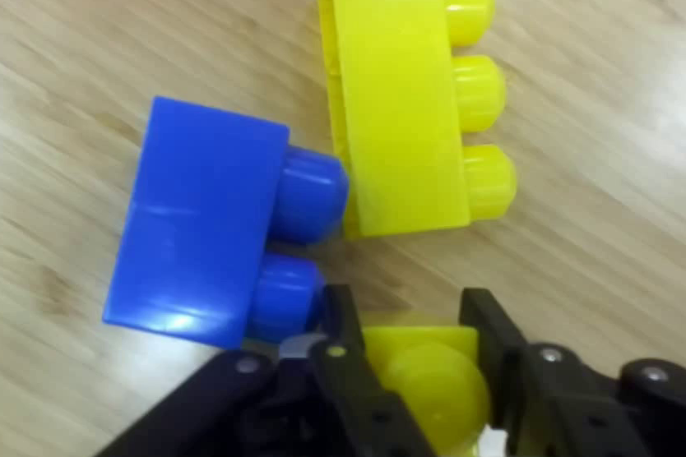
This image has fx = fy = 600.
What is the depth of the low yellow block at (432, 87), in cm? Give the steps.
True size ≈ 6.0 cm
Edges: (328, 99), (503, 79)
Size in the image = √((503 - 328)² + (99 - 79)²) = 176 px
Distance from the camera = focal length × true size / size in the image = 600 × 6.0 / 176 = 20.5 cm
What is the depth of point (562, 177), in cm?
23.3
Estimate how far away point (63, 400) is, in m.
0.216
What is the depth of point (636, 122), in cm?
23.6
